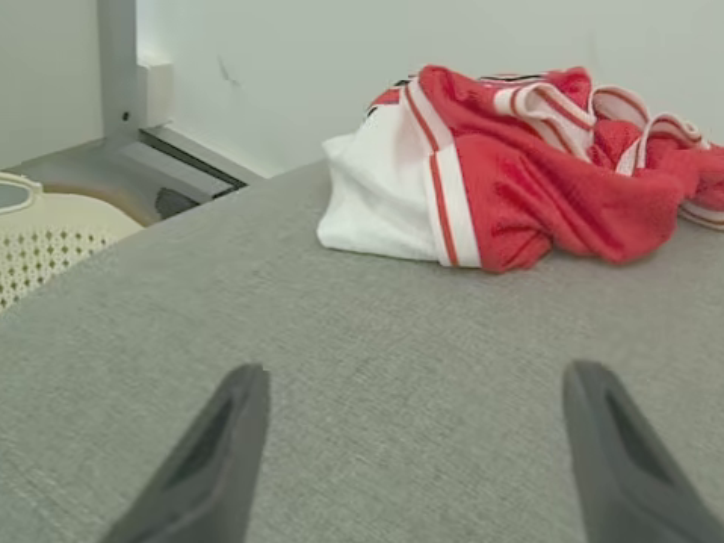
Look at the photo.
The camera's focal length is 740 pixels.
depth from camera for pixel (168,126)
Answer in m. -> Roughly 1.072 metres.
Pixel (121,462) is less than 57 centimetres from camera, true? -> Yes
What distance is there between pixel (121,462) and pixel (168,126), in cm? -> About 88.8 centimetres, straight-line.
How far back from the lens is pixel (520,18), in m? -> About 0.753 metres from the camera.
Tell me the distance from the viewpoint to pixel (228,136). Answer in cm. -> About 101.9 centimetres.
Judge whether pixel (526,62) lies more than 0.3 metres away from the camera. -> Yes
